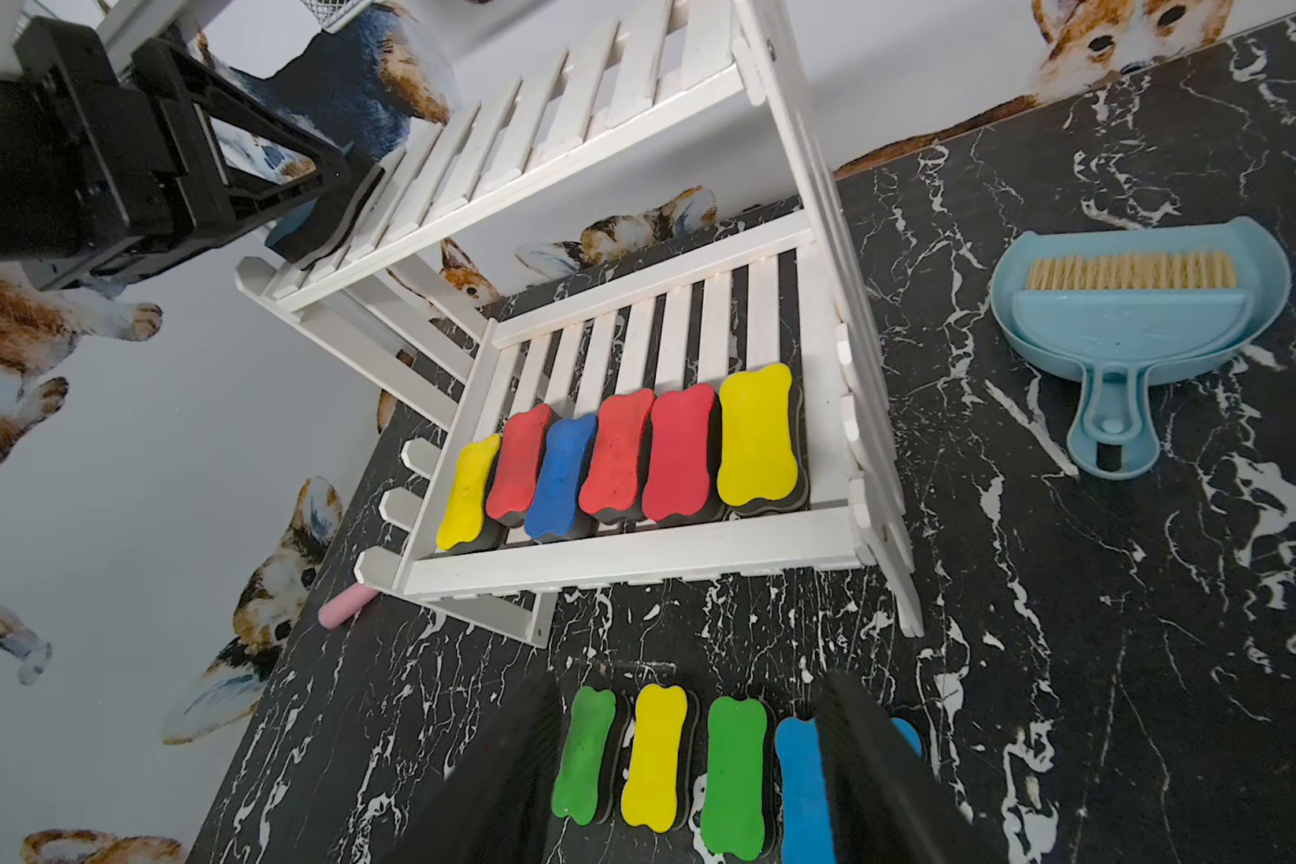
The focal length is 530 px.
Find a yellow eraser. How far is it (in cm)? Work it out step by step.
Position in the image: (463, 520)
Edges: (456, 545), (486, 437)
Size in the image = √((486 - 456)² + (545 - 437)²) = 112 px
True size ≈ 6.7 cm
Distance = focal length × true size / size in the image = 530 × 6.7 / 112 = 31.7 cm
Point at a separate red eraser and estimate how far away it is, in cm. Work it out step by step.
Position in the image: (520, 455)
Edges: (502, 522), (534, 406)
Size in the image = √((534 - 502)² + (522 - 406)²) = 120 px
True size ≈ 7.1 cm
Distance = focal length × true size / size in the image = 530 × 7.1 / 120 = 31.4 cm
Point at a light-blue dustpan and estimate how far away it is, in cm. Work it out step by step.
Position in the image: (1119, 340)
Edges: (1038, 235), (1202, 372)
Size in the image = √((1202 - 1038)² + (372 - 235)²) = 214 px
True size ≈ 14.3 cm
Distance = focal length × true size / size in the image = 530 × 14.3 / 214 = 35.4 cm
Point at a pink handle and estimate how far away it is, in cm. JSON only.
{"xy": [347, 602], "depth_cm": 55.3}
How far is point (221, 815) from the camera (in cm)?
51.0
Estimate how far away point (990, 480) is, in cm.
33.7
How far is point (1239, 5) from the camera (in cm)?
42.8
